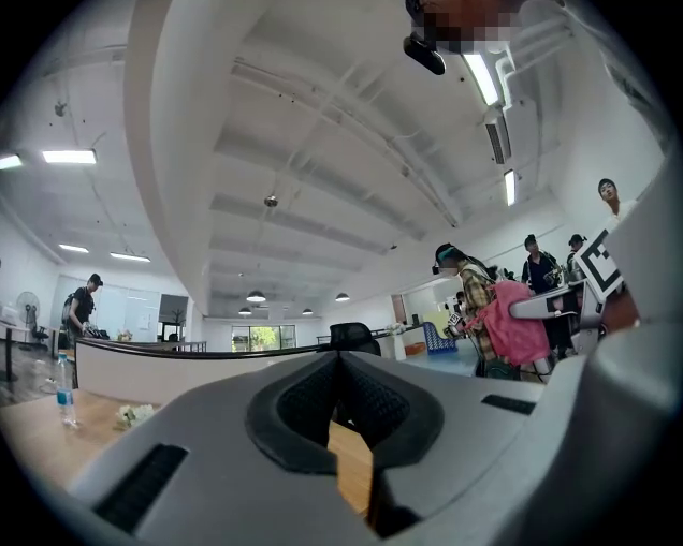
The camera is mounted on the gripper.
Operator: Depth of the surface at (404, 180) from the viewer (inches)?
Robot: 109.7 in.
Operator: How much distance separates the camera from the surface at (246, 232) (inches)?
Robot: It's about 139.7 in away.
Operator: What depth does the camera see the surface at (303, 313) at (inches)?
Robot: Somewhere near 230.2 in.
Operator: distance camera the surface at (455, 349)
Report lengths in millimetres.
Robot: Looks like 1139 mm.
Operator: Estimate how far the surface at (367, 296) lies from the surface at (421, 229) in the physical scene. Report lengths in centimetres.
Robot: It's about 289.8 cm.
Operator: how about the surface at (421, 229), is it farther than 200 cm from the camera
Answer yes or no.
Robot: Yes.
